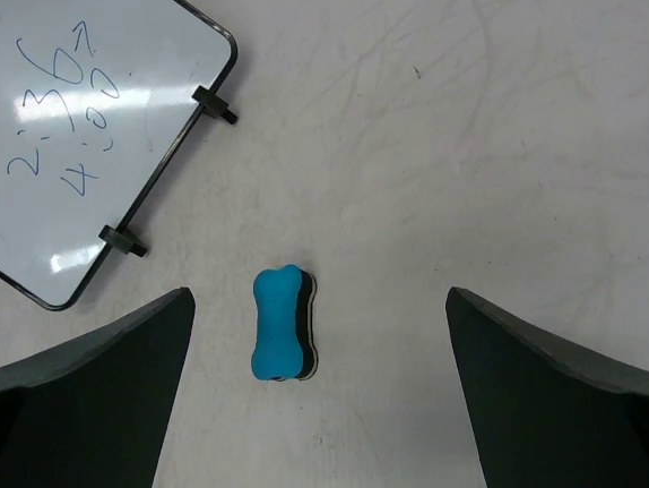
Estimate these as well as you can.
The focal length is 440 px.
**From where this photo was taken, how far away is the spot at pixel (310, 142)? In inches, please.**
About 13.5 inches

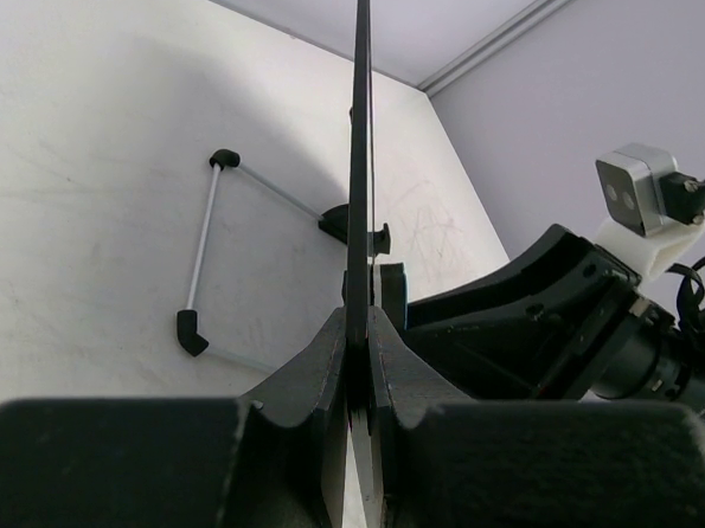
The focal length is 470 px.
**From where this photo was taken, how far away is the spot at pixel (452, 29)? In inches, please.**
About 29.4 inches

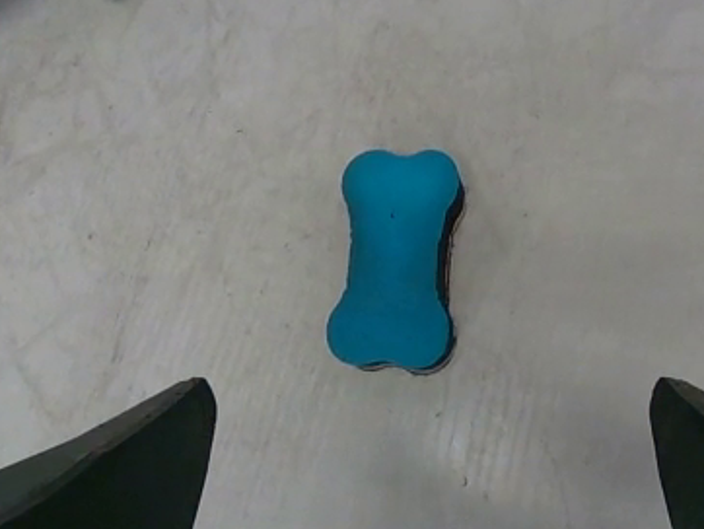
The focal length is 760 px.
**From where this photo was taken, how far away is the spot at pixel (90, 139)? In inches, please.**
About 12.3 inches

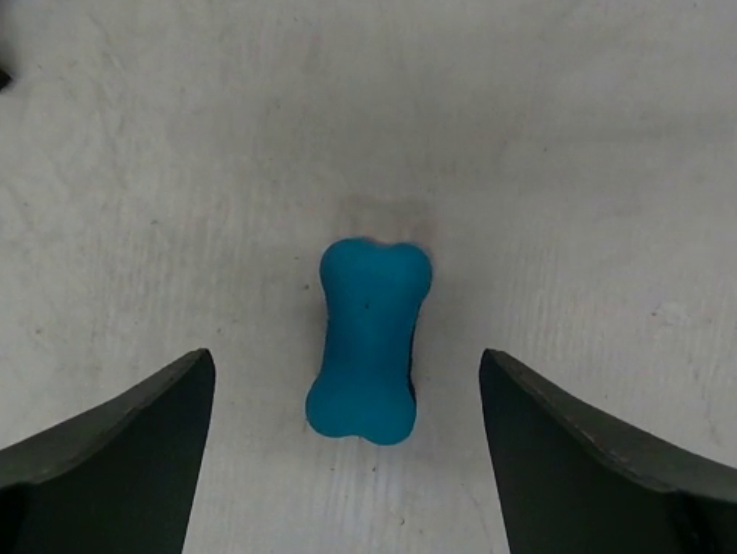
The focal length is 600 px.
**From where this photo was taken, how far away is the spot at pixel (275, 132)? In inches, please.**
About 9.1 inches

